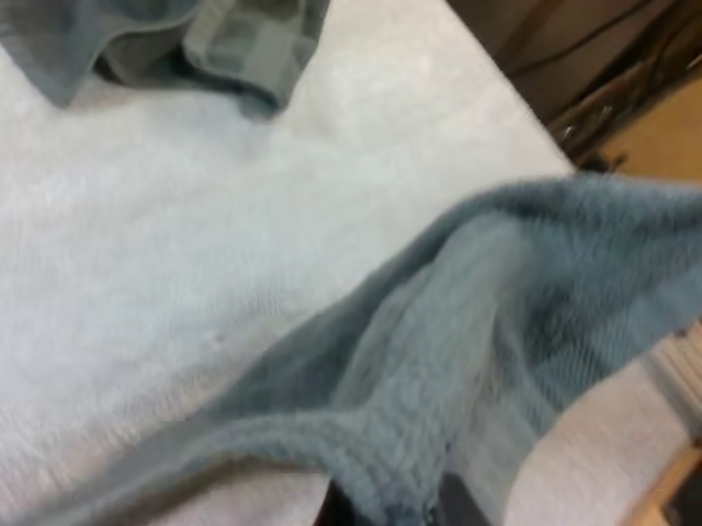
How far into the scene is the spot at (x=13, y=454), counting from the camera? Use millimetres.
296 mm.
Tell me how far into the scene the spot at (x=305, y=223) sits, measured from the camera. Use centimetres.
The spot at (x=305, y=223) sits about 40.5 cm away.
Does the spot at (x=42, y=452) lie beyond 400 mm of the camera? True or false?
false
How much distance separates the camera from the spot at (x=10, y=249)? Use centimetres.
33.3 cm or so.
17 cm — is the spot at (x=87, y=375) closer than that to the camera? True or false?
false
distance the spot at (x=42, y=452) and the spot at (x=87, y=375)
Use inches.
About 1.6 in, straight-line.
